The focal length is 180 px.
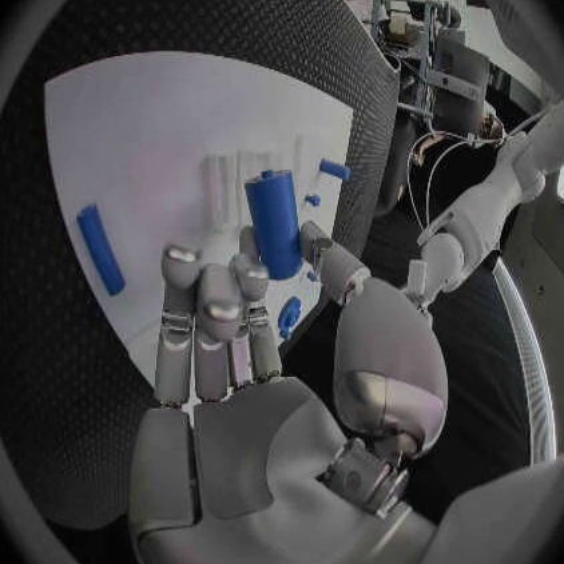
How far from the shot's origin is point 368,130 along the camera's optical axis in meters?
0.325

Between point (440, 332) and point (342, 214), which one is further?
point (440, 332)

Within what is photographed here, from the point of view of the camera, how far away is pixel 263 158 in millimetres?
161

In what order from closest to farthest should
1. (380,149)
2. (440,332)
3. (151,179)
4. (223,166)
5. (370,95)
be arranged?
(151,179)
(223,166)
(370,95)
(380,149)
(440,332)

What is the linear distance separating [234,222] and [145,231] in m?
0.084

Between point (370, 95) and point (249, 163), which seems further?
point (370, 95)

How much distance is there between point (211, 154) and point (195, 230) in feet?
0.174

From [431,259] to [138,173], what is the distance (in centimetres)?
38.7

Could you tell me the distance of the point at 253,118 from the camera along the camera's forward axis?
133 millimetres

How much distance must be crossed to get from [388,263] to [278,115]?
5.391ft

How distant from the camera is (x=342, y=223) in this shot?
1.353ft

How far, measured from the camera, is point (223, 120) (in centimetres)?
11.6

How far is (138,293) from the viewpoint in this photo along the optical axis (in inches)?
4.71

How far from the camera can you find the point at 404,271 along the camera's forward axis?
1.428 m

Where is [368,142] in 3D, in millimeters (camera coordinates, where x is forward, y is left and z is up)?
(351, -208, 268)

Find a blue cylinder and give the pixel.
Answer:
(274, 223)

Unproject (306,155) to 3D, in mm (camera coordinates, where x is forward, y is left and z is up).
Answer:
(205, -31, 129)

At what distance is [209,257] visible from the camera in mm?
163
